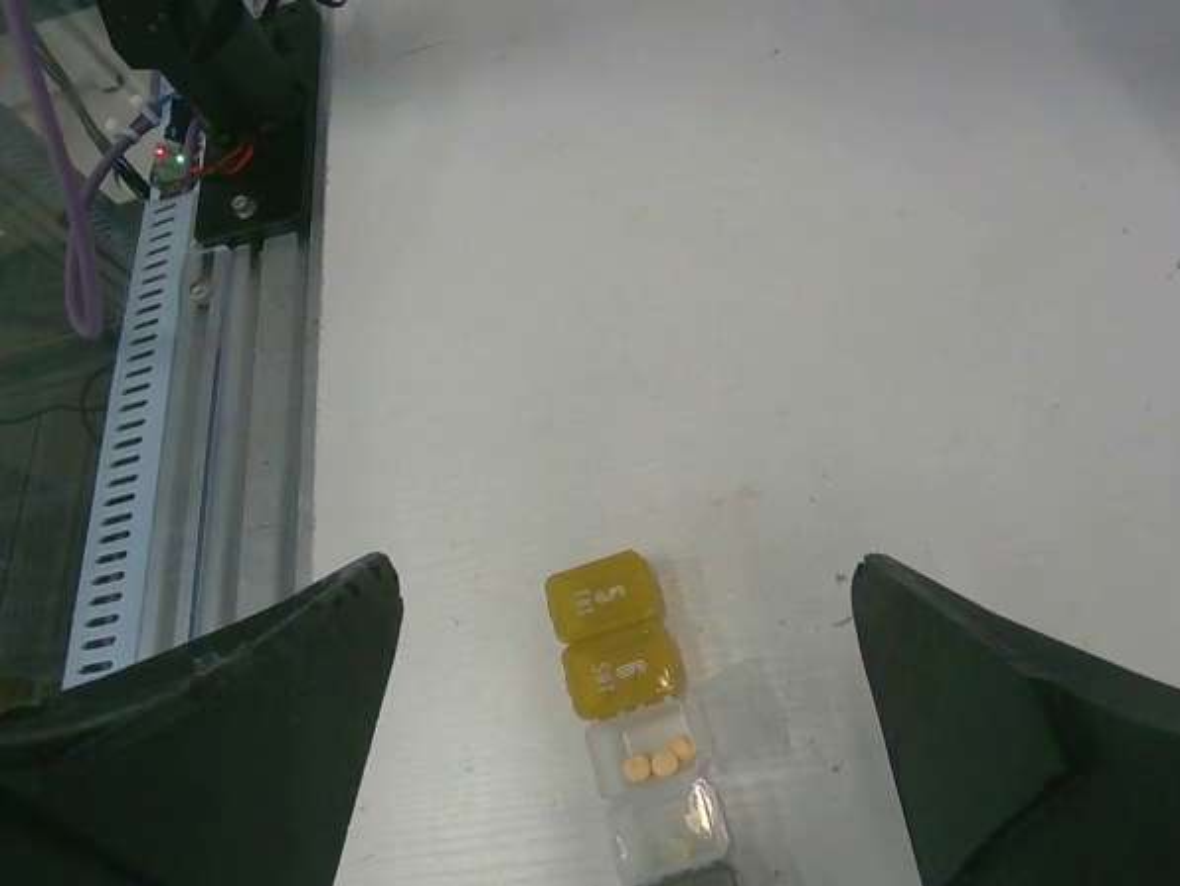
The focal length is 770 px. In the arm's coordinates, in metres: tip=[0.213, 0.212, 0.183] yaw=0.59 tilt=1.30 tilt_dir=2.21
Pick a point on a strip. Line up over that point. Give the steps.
Strip: pixel (625, 673)
Going straight down, the gripper lands at: (709, 696)
Gap right in the image ≈ -0.029 m
Gap up in the image ≈ 0.006 m
Image right, in the arm's axes = (cos(yaw), sin(yaw)) = (cos(0.59), sin(0.59)) = (0.831, 0.556)
Image up, in the arm's axes = (-sin(yaw), cos(yaw)) = (-0.556, 0.831)
Move = gap right × image right + gap up × image up = -0.029 × (0.831, 0.556) + 0.006 × (-0.556, 0.831) = (-0.027, -0.011) m
Target = tip + move = (0.213, 0.212) + (-0.027, -0.011) = (0.186, 0.201) m
Distance to move = √((-0.027)² + (-0.011)²) = 0.029 m
Lined up before moving (within 0.02 m)? 0.029 ≥ 0.02, so no
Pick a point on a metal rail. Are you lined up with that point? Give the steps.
Metal rail: pixel (151, 414)
Going straight down, the gripper lands at: (709, 696)
Gap right in the image ≈ -0.297 m
Gap up in the image ≈ 0.155 m
Image right, in the arm's axes = (cos(yaw), sin(yaw)) = (cos(0.59), sin(0.59)) = (0.831, 0.556)
Image up, in the arm's axes = (-sin(yaw), cos(yaw)) = (-0.556, 0.831)
Move = gap right × image right + gap up × image up = -0.297 × (0.831, 0.556) + 0.155 × (-0.556, 0.831) = (-0.333, -0.036) m
Target = tip + move = (0.213, 0.212) + (-0.333, -0.036) = (-0.120, 0.176) m
Distance to move = √((-0.333)² + (-0.036)²) = 0.335 m
Lined up (within 0.02 m)? 0.335 ≥ 0.02, so no
